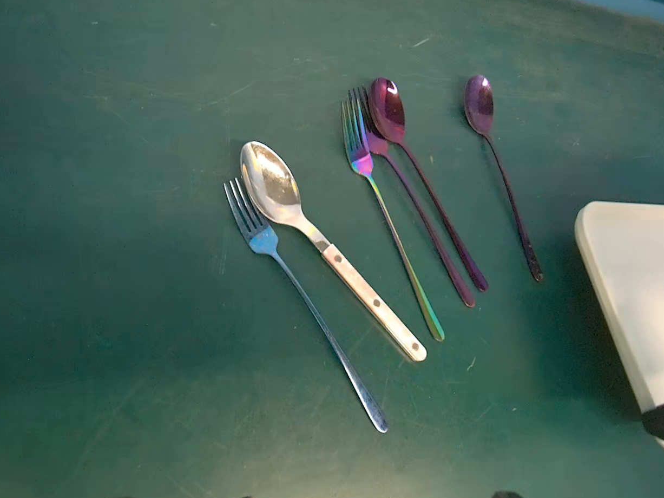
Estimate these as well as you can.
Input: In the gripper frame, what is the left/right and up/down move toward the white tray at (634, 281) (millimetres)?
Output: Shift 279 millimetres to the right and 50 millimetres down.
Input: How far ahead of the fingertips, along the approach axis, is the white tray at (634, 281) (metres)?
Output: Approx. 0.223 metres.
